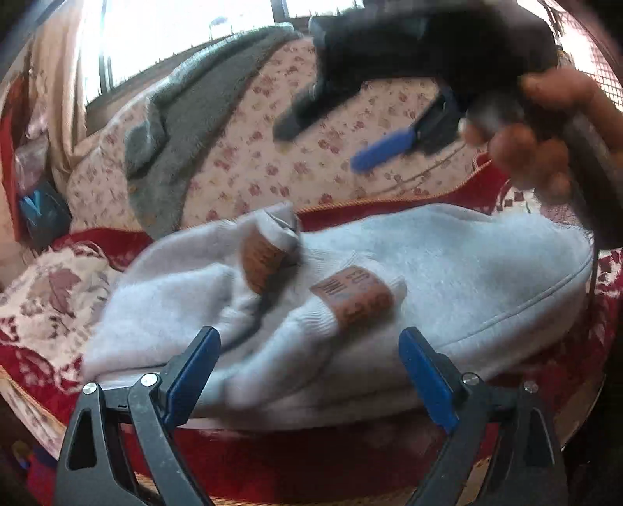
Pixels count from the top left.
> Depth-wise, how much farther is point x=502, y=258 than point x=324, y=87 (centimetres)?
7.8
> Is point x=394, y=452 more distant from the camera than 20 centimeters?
nope
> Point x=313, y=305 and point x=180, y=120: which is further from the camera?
point x=180, y=120
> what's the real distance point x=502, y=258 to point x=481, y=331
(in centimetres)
9.2
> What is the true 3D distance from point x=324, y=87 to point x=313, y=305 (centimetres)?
11.2
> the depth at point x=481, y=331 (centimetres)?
12.9
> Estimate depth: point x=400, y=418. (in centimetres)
12.7
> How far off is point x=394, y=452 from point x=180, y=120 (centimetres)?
70.9
